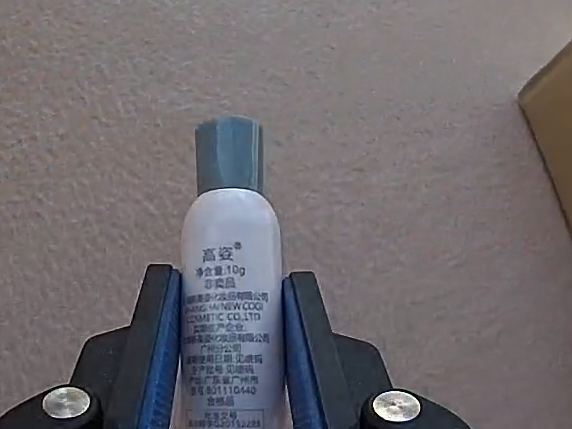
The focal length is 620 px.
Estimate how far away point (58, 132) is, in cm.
21.0
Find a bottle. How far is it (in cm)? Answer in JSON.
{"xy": [233, 322], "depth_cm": 11.0}
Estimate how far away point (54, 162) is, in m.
0.203
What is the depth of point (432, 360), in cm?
20.4
